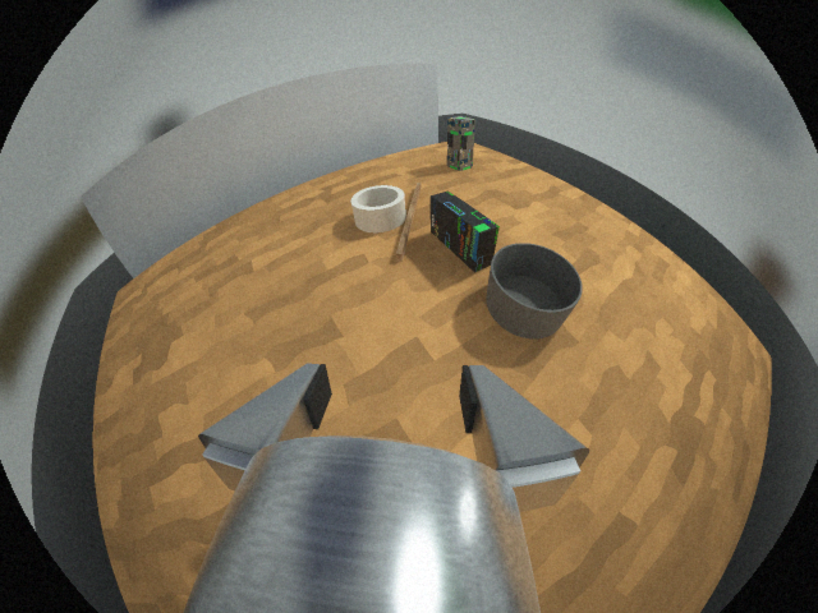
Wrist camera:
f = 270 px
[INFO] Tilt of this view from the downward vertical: 40 degrees
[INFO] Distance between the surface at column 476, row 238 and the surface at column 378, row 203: 251 mm
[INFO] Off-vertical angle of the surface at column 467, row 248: 0 degrees
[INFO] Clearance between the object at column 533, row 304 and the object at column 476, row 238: 25 mm
